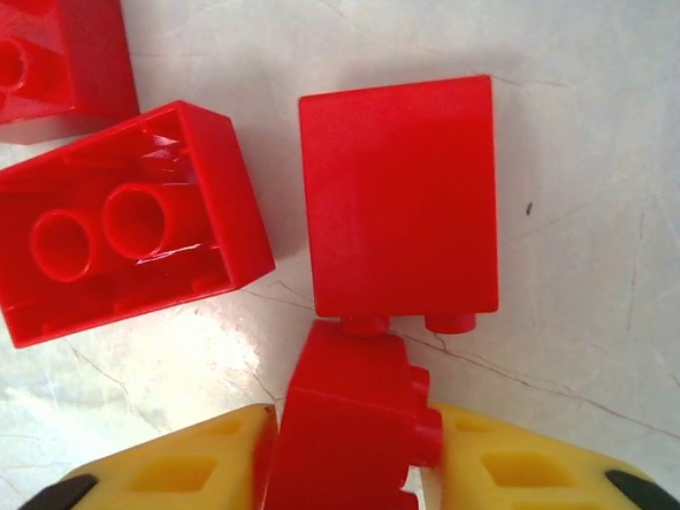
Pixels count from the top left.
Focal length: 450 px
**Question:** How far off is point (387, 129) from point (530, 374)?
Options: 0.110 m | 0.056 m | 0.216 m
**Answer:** 0.056 m

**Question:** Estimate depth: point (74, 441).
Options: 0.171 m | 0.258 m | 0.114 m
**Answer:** 0.114 m

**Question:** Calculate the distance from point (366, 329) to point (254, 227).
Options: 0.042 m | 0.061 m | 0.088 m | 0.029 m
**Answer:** 0.029 m

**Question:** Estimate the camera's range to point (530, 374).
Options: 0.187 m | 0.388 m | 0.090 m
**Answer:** 0.090 m

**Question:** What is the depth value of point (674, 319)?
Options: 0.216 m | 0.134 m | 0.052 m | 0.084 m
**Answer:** 0.084 m

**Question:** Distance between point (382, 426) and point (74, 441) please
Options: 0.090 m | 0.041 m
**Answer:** 0.090 m

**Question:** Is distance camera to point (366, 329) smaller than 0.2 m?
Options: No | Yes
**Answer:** Yes

